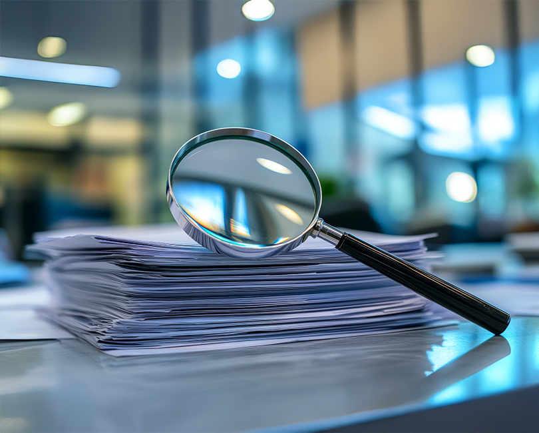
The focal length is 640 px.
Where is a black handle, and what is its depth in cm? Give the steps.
Position in the image: (426, 284)
Edges: (340, 240), (506, 326)
Span in pixels = sqrt((506 - 340)^2 + (326 - 240)^2) = 187 px
Real span ≈ 10.1 cm
Distance from the camera = focal length * real span / span in pixels = 640 * 10.1 / 187 = 34.6 cm
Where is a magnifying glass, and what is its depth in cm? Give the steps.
Position in the image: (283, 213)
Edges: (174, 160), (507, 322)
Span in pixels = sqrt((507 - 174)^2 + (322 - 160)^2) = 370 px
Real span ≈ 21.1 cm
Distance from the camera = focal length * real span / span in pixels = 640 * 21.1 / 370 = 36.5 cm
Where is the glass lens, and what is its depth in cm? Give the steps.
Position in the image: (245, 191)
Edges: (174, 171), (315, 211)
Span in pixels = sqrt((315 - 174)^2 + (211 - 171)^2) = 147 px
Real span ≈ 8.5 cm
Distance from the camera = focal length * real span / span in pixels = 640 * 8.5 / 147 = 37.0 cm
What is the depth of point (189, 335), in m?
0.342
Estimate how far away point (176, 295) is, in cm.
33.8
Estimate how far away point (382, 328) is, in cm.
38.0
